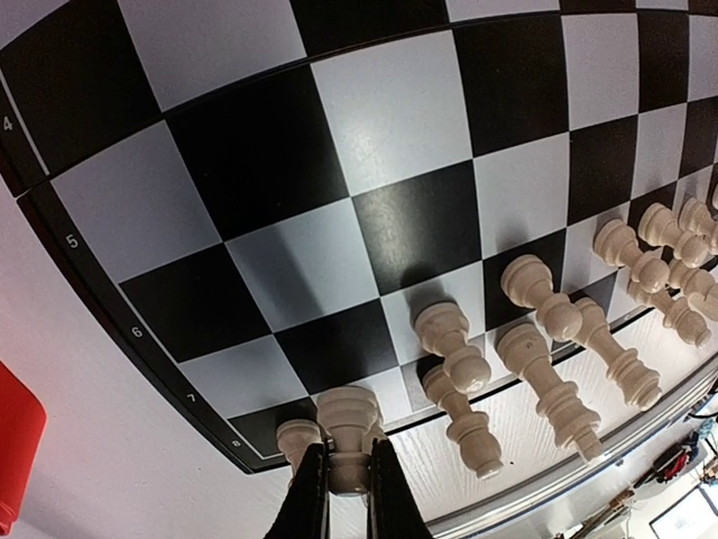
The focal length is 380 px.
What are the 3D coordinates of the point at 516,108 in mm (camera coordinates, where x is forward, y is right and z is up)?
(82, 41, 38)

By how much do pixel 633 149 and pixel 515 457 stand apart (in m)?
0.236

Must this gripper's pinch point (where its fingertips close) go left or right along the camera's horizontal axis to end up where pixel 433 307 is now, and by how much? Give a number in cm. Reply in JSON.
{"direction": "right", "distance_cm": 2.5}

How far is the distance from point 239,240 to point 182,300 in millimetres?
24

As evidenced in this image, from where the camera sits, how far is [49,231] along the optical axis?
0.074 m

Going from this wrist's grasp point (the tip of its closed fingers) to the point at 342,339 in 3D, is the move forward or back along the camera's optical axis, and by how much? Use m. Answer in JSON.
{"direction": "forward", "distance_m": 0.018}

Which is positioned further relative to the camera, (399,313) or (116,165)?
(399,313)

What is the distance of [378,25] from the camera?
6.7 cm

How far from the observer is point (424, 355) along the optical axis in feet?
0.402

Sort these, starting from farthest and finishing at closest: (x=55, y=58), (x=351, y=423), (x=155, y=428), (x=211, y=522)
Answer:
(x=211, y=522) → (x=155, y=428) → (x=351, y=423) → (x=55, y=58)

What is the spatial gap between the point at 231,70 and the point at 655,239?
0.146 metres

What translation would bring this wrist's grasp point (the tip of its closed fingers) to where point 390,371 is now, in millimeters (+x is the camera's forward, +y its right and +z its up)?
(30, 14, 17)

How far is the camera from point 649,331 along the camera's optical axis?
19.3 centimetres

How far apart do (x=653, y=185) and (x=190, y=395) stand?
0.177m

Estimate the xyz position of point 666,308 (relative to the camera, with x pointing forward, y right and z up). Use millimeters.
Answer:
(114, 126, -18)

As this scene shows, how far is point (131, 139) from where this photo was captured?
0.069 metres

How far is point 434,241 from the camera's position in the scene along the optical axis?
0.323ft

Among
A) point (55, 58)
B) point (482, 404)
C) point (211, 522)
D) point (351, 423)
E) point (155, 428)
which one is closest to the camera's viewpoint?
point (55, 58)

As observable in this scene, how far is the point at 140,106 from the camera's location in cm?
6.6

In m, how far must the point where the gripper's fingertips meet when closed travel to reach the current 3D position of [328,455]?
0.007

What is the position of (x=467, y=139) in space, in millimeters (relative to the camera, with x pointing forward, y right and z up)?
(84, 28, 29)

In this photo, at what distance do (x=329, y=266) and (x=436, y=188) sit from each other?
0.033 metres

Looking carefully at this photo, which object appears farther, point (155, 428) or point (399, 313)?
point (155, 428)

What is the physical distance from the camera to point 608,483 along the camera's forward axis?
0.417 metres

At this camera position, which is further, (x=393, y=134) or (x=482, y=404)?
(x=482, y=404)

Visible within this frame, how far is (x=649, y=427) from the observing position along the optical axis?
297 mm
